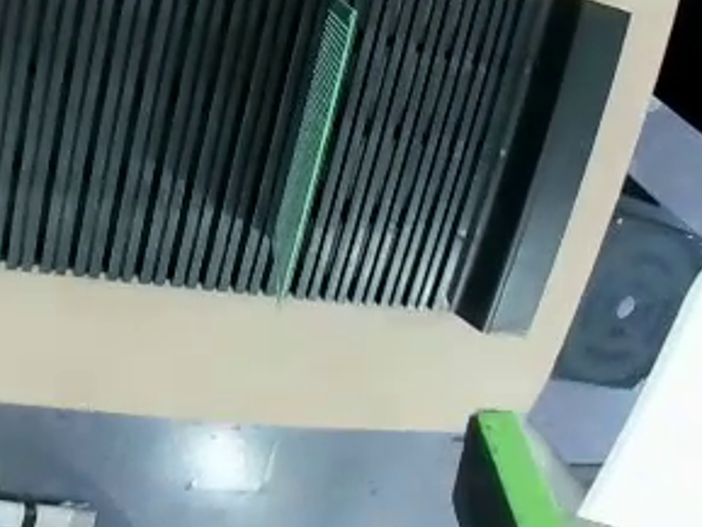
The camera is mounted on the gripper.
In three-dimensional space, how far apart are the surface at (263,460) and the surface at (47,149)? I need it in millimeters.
1374
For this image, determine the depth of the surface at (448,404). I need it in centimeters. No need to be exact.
53
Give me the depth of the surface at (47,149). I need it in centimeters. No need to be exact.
36
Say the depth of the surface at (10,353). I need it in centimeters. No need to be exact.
41
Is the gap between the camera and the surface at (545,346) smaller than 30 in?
Yes
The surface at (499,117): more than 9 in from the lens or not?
Yes
